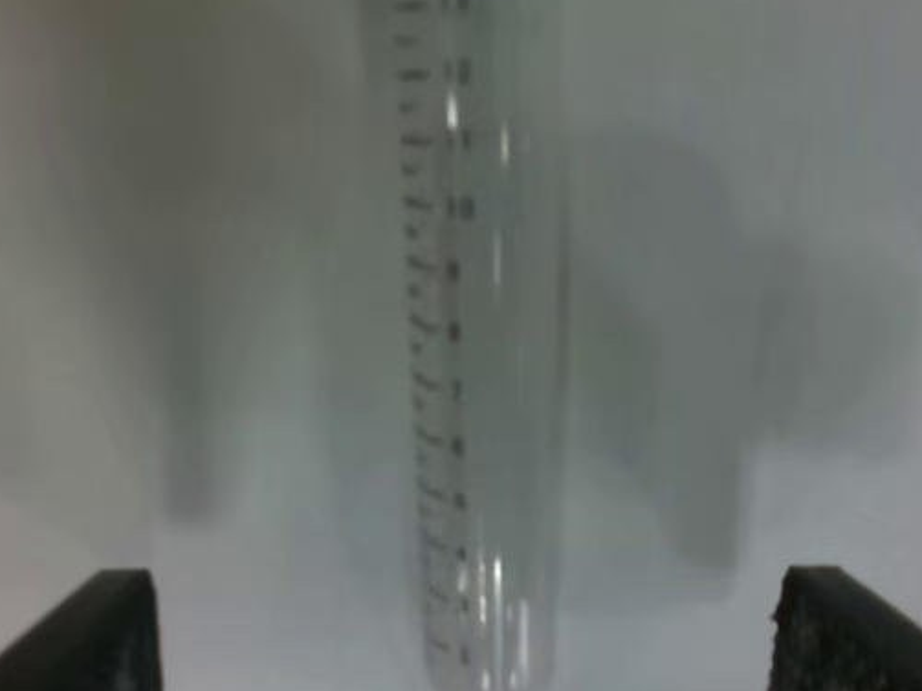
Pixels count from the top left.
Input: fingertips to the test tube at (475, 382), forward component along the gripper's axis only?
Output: Around 26 millimetres
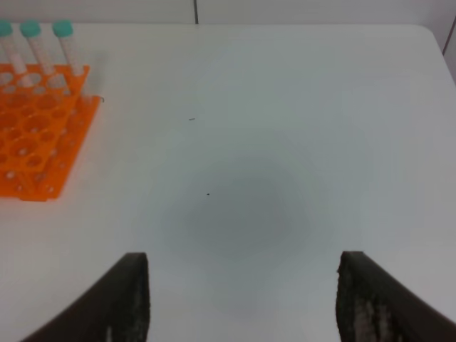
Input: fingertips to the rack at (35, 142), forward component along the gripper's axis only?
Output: Around 322 millimetres
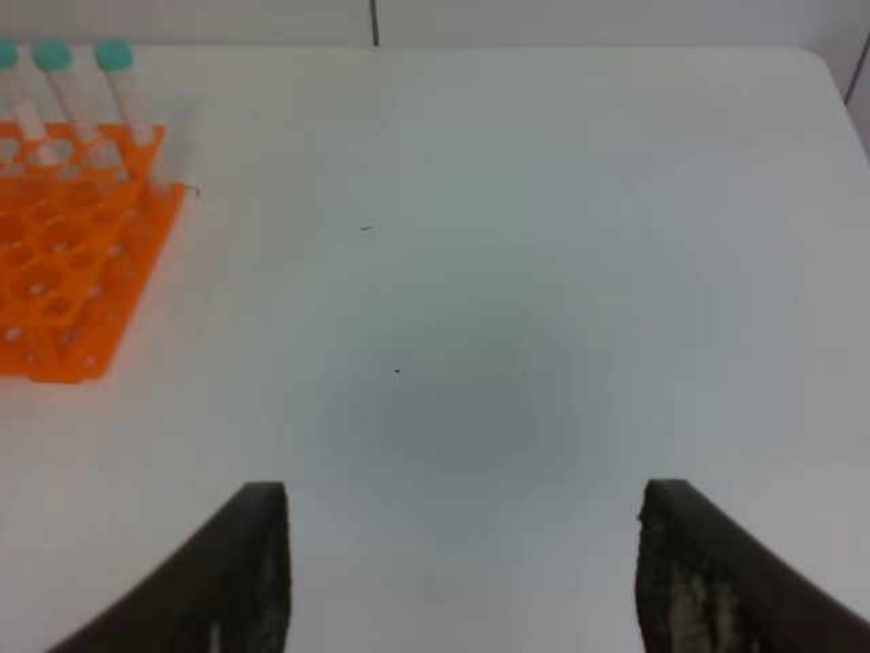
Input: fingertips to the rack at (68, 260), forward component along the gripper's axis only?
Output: Around 329 millimetres
